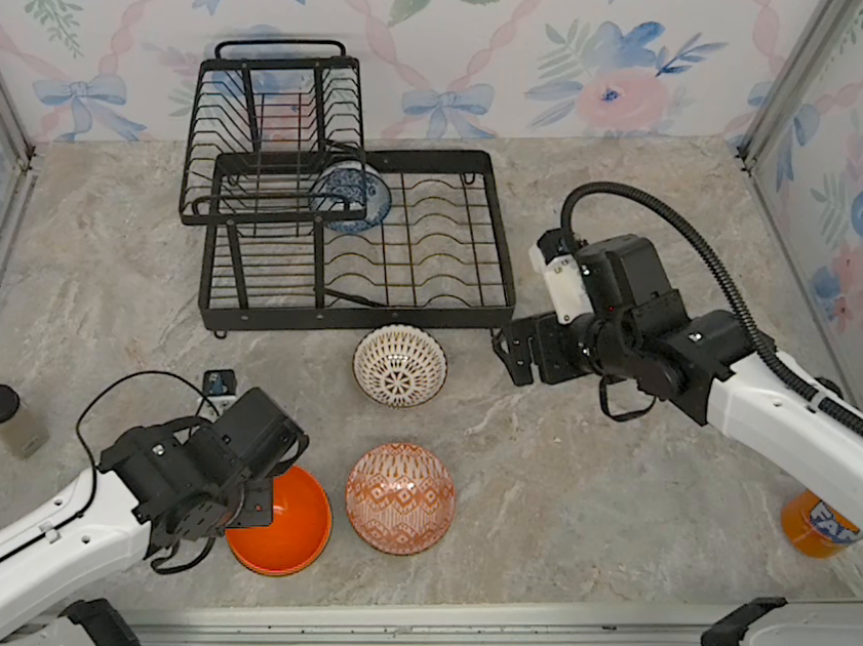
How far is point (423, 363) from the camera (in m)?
0.963
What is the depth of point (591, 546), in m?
0.850
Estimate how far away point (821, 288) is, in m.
1.116
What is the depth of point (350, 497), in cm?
81.8
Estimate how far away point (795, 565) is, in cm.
83.6
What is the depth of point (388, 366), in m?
0.968
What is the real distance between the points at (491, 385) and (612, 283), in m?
0.357
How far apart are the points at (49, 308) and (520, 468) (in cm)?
64.8
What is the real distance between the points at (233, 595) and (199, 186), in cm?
44.2
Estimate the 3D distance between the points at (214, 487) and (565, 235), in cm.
39.2
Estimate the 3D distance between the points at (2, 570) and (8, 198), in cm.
86.2
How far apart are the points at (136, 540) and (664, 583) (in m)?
0.598
